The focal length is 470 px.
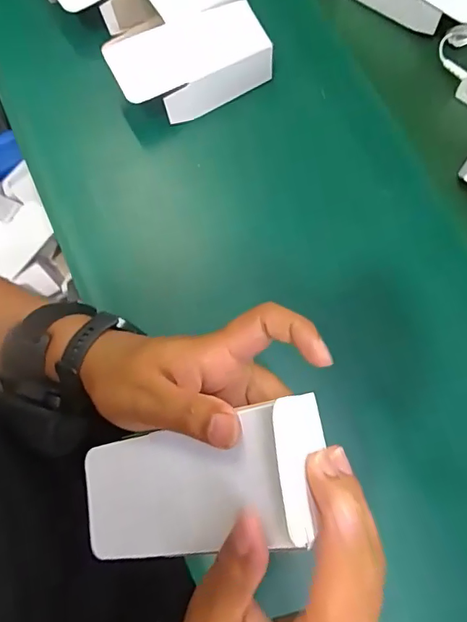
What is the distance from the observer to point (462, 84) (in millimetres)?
461

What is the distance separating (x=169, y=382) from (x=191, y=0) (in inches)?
15.03

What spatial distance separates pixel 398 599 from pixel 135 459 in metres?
0.247

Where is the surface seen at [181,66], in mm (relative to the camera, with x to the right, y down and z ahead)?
(-47, -224, 419)

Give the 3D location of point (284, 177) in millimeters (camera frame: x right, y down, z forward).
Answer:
(69, -183, 625)

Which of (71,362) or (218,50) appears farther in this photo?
(218,50)

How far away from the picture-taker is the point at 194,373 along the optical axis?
25.9cm

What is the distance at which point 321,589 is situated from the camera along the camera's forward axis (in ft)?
0.565

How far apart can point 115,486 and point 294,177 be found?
46.8 centimetres

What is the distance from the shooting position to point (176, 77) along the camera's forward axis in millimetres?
416

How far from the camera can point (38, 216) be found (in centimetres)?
84.8

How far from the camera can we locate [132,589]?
37.6 cm

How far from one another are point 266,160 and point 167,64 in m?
0.219

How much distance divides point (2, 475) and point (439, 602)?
334 millimetres

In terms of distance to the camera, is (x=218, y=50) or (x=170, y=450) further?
(x=218, y=50)

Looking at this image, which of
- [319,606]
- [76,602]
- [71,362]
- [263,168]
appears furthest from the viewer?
[263,168]

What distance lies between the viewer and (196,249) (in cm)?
69.0

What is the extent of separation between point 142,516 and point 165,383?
7.8 centimetres

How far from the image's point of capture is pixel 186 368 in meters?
0.260

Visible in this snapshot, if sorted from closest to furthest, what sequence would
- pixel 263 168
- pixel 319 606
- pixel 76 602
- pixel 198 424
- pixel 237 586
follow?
pixel 319 606, pixel 237 586, pixel 198 424, pixel 76 602, pixel 263 168

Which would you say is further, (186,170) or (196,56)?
(186,170)

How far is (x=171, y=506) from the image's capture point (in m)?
0.260

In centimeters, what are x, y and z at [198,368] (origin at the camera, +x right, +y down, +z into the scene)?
(-1.9, 3.0, 25.9)
